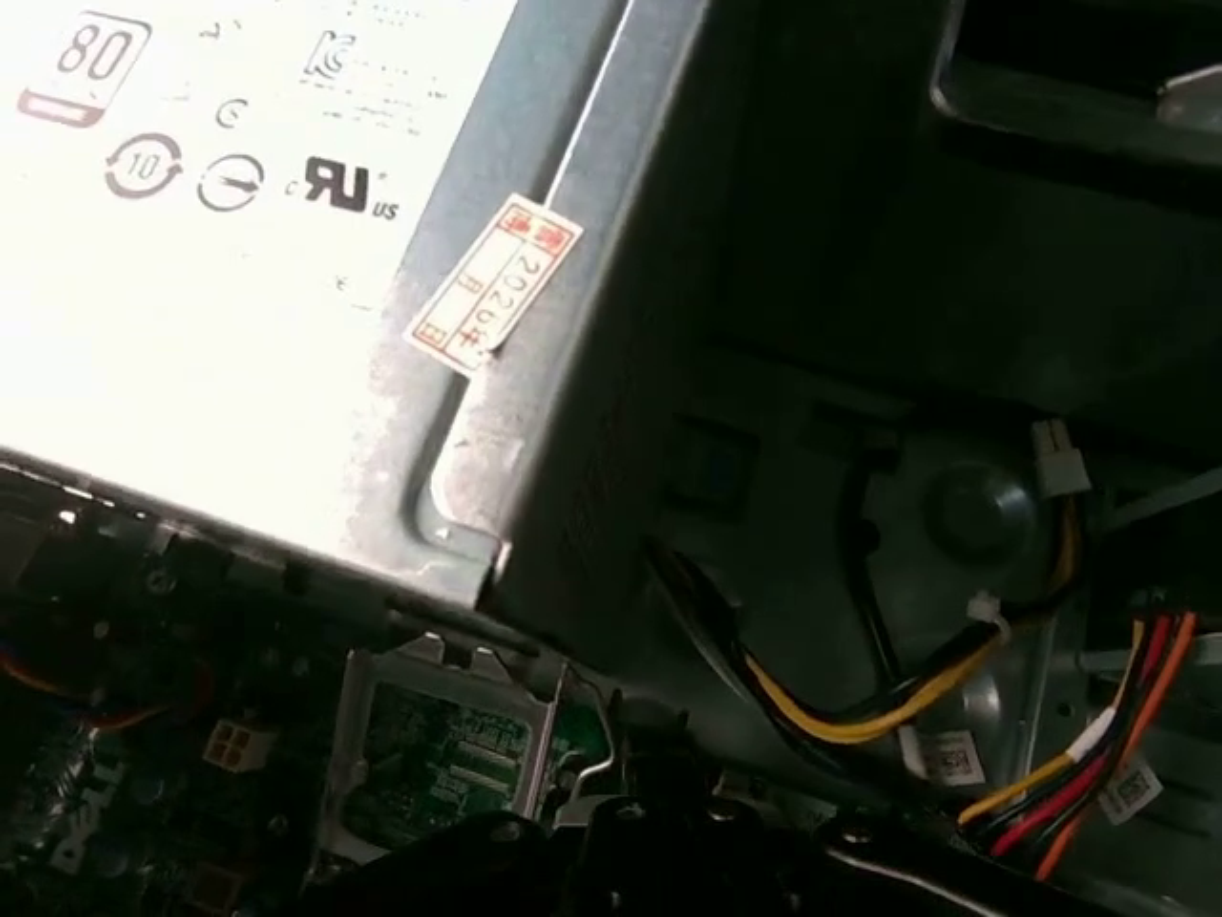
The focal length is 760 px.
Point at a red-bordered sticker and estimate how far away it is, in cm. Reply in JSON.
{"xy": [493, 285], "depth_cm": 5.8}
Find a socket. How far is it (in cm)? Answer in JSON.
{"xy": [449, 755], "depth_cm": 18.3}
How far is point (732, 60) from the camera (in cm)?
8.7
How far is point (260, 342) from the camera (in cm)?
5.8
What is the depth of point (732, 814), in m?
0.11
